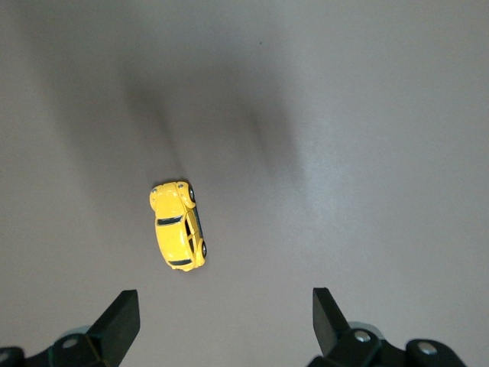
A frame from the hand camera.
Say how far the tool tip is from the yellow beetle car at [172, 199]. Report lengths in m. Digits only. 0.172
